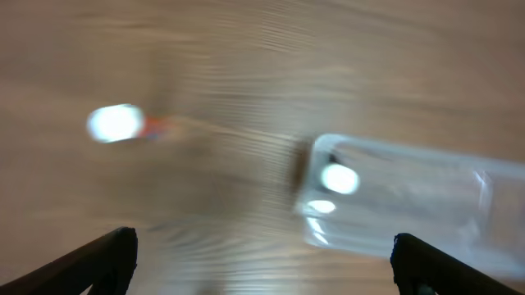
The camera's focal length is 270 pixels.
the container near (383, 189) left-right offset ... 18 cm right.
the container near (383, 189) camera distance ... 41 cm.
